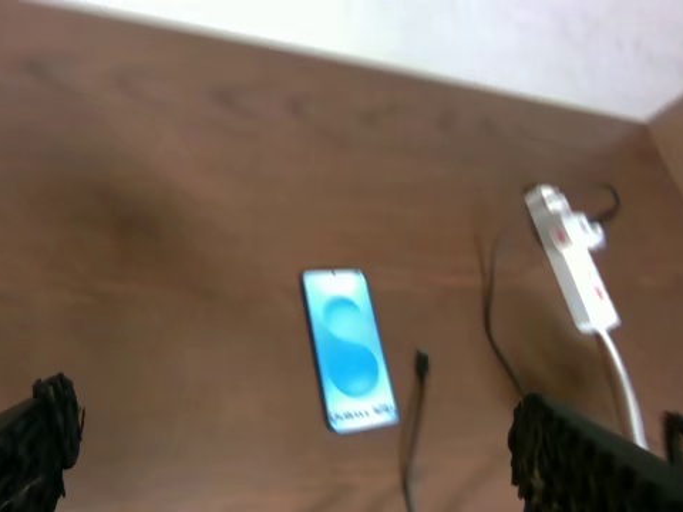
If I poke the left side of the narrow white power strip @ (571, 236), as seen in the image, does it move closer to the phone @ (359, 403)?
no
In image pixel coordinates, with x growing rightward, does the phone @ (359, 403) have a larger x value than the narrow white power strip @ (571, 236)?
no
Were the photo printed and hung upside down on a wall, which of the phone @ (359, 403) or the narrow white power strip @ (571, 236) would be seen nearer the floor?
the narrow white power strip
